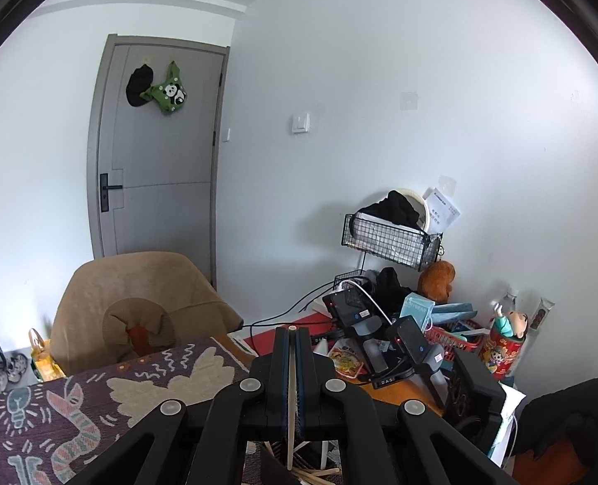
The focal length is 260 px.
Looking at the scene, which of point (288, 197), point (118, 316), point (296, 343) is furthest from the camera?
point (288, 197)

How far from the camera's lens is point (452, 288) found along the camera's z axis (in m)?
0.640

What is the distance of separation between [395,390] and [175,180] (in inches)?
64.25

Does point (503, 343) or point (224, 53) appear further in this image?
point (224, 53)

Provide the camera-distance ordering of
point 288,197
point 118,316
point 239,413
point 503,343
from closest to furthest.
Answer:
point 239,413 → point 503,343 → point 118,316 → point 288,197

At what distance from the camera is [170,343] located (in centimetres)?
59.4

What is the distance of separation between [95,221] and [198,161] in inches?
31.04

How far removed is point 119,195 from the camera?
1262 millimetres

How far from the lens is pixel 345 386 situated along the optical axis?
73 millimetres

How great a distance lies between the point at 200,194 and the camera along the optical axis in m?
1.661

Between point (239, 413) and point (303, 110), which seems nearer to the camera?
point (239, 413)

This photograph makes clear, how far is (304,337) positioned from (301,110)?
110.7cm

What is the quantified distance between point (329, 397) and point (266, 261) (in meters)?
1.286

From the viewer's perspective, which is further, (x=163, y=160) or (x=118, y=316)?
(x=163, y=160)

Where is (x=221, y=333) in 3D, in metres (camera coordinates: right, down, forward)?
(-0.205, 0.239, 0.621)

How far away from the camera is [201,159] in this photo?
159.1cm

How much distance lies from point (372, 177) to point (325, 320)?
1.597 feet

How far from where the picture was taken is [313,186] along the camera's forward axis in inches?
40.34

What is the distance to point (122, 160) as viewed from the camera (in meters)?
1.218

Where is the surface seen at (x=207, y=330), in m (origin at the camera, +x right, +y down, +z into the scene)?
(-0.239, 0.227, 0.608)

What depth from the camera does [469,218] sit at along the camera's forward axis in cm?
58.9

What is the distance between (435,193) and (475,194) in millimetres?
121

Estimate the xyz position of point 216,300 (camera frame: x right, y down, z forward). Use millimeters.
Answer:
(-219, 152, 643)
